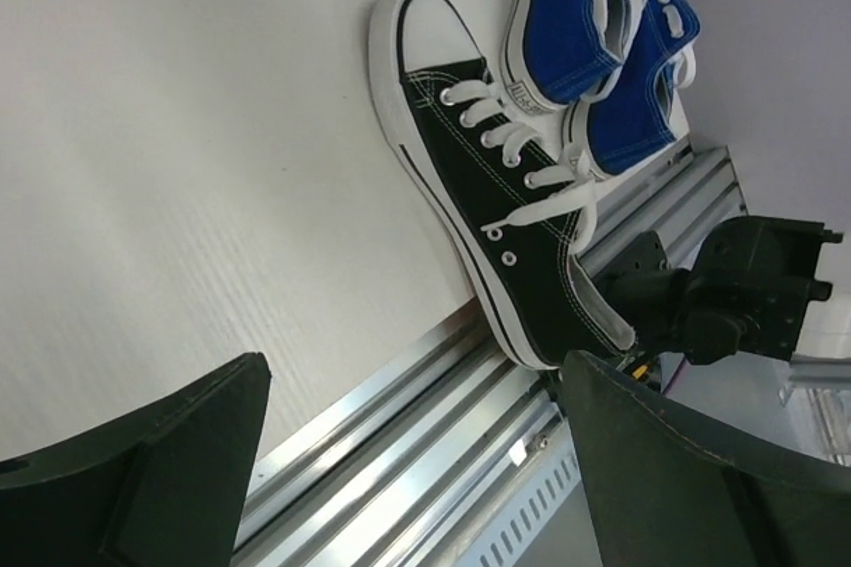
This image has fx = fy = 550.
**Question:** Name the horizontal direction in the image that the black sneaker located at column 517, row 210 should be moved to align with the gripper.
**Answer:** left

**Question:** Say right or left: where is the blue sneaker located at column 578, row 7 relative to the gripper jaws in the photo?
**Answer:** right

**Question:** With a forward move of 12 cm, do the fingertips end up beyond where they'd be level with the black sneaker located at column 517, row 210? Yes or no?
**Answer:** no

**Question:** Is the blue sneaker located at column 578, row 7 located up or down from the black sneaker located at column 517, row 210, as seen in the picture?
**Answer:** up

